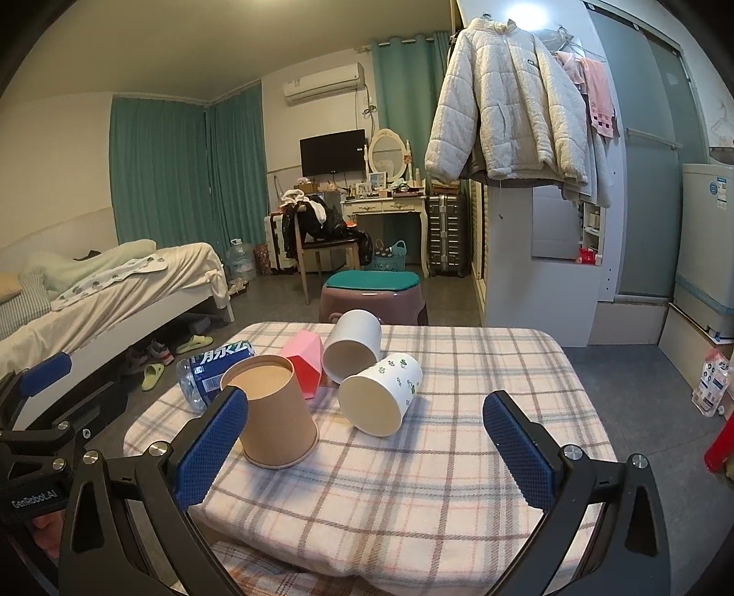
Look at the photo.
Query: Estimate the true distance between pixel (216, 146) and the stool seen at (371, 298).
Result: 378.1 cm
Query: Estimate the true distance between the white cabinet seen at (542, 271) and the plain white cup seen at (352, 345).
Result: 115.0 cm
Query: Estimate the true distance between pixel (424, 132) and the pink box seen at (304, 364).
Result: 274.6 cm
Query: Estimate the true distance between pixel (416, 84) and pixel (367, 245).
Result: 185.7 cm
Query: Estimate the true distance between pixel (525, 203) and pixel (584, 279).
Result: 48.0 cm
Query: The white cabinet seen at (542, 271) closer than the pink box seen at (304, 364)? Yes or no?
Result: no
